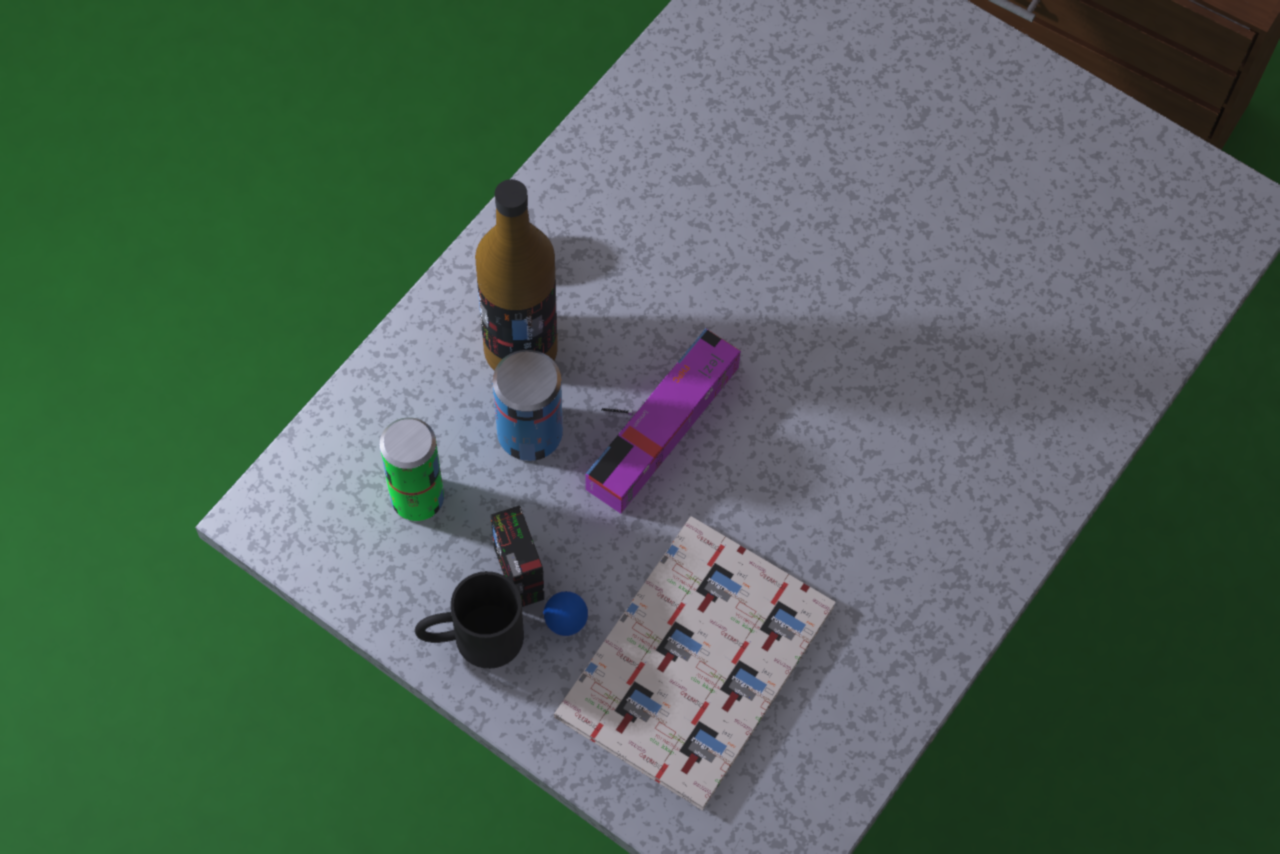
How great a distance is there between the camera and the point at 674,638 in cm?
214.7

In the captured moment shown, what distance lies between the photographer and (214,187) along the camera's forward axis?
309.5 centimetres

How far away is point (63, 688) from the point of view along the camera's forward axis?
2.778m

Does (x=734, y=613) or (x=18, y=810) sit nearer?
(x=734, y=613)

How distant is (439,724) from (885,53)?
985 millimetres

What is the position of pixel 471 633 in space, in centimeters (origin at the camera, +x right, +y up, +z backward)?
(-15.6, -19.1, -206.9)

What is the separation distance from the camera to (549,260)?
6.943 ft

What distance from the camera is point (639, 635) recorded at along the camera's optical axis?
2.148 m

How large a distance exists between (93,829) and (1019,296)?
1280 mm

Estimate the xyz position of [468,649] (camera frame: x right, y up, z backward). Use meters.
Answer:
(-0.162, -0.210, -2.111)

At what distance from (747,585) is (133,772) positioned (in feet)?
3.130

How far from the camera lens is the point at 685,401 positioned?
222.8 cm

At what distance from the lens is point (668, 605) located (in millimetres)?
2162

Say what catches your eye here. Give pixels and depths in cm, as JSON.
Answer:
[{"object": "book", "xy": [695, 662], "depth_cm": 213.7}, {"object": "bottle", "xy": [516, 280], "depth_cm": 210.2}]

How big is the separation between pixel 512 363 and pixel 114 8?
53.48 inches

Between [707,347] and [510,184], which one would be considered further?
[707,347]

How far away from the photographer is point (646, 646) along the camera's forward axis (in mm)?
2143

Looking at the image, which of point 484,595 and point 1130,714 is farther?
point 1130,714
